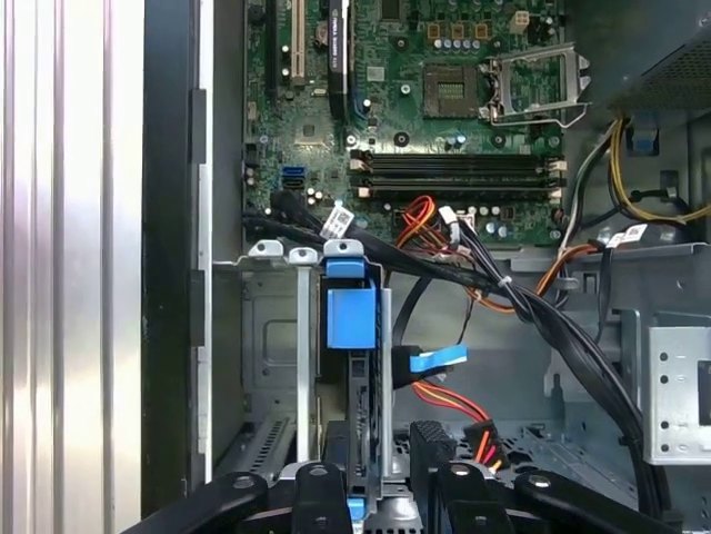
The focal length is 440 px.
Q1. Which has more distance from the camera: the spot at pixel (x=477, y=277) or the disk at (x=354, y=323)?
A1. The spot at pixel (x=477, y=277).

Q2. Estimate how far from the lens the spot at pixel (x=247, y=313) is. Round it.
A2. ~35 centimeters.

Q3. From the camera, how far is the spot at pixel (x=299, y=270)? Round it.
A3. ~20 centimeters.

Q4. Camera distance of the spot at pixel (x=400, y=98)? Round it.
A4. ~34 centimeters.

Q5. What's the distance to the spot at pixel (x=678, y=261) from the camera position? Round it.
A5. ~22 centimeters.

